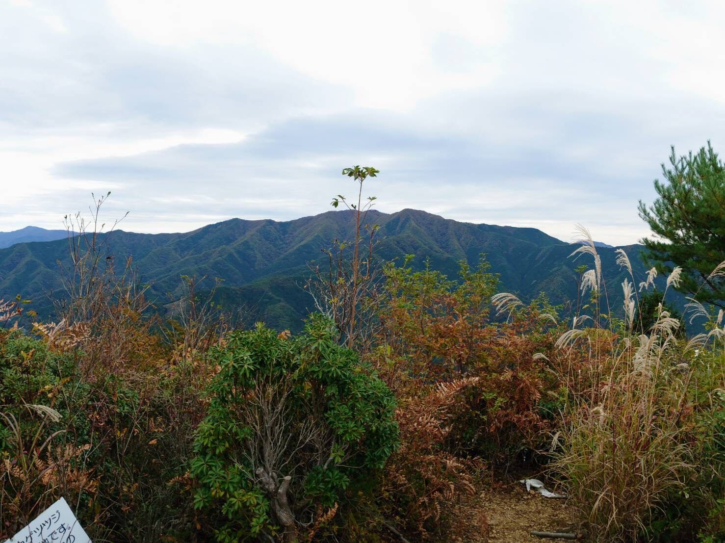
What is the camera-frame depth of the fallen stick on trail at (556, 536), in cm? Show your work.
Edge pixels: (531, 534), (576, 536)
Physical size across the line of sight ≈ 36.4 cm
Apparent size = √((576 − 531)² + (536 − 534)²) = 45 px
Focal length ≈ 490 px
Depth = focal length × physical size / apparent size = 490 × 36.4 / 45 = 396.4 cm
